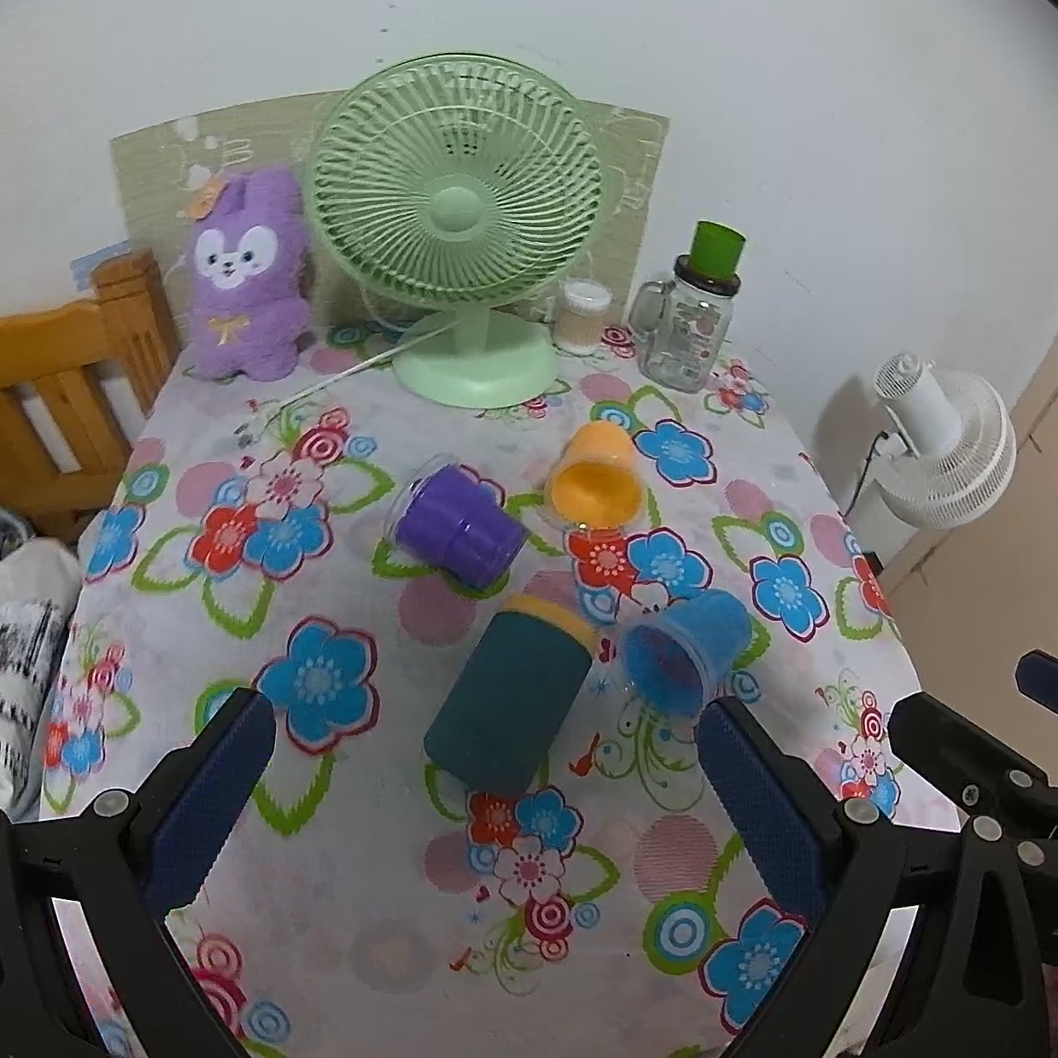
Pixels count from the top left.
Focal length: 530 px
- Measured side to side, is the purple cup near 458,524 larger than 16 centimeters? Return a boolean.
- False
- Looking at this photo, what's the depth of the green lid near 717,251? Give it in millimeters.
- Depth: 413 millimeters.
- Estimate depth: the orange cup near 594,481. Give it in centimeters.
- Roughly 39.7 centimeters.
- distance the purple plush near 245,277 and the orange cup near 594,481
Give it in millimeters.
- approx 377 millimeters
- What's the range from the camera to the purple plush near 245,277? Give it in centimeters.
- Estimated at 42.0 centimeters.
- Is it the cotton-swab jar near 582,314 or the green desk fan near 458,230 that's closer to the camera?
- Should be the green desk fan.
